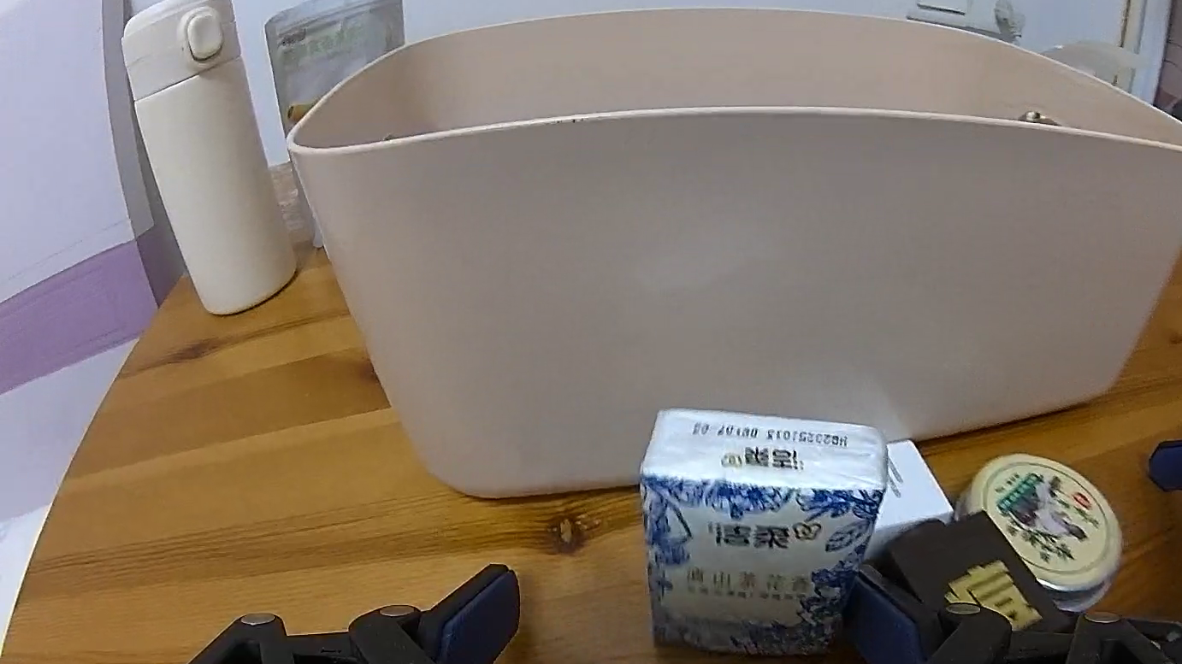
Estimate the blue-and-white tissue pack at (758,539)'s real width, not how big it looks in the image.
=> 4.4 cm
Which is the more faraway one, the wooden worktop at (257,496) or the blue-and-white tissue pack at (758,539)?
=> the wooden worktop
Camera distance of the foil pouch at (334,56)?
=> 28.8 cm
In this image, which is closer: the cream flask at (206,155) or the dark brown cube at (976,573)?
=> the dark brown cube
